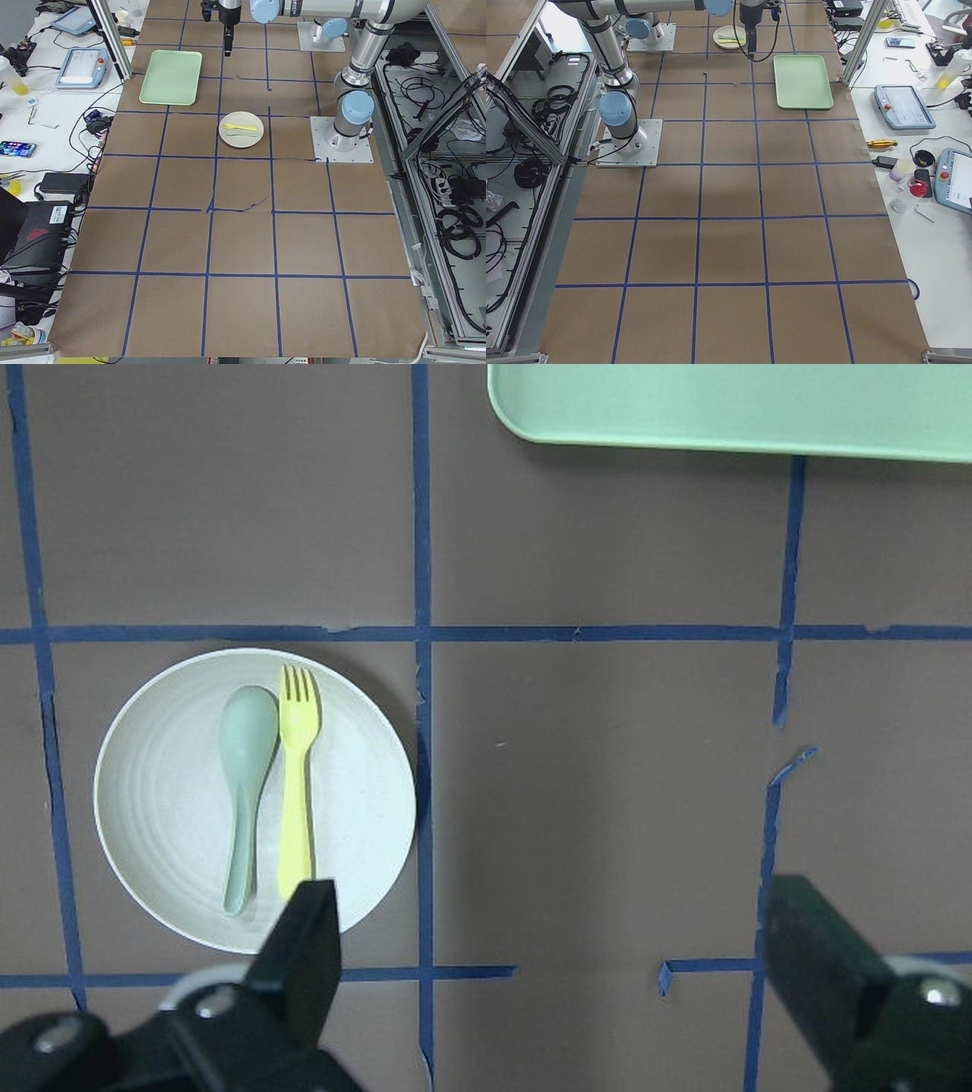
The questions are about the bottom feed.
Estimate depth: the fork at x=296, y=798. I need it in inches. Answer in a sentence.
The fork at x=296, y=798 sits 17.8 in from the camera.
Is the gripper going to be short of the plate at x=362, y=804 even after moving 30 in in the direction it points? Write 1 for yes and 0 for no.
0
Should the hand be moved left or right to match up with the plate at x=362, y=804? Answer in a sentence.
For alignment with the plate at x=362, y=804, the direction of travel is left.
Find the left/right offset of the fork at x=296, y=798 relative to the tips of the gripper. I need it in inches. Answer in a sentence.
I need to move sideways to line up with the fork at x=296, y=798, and the move is 5.8 in left.
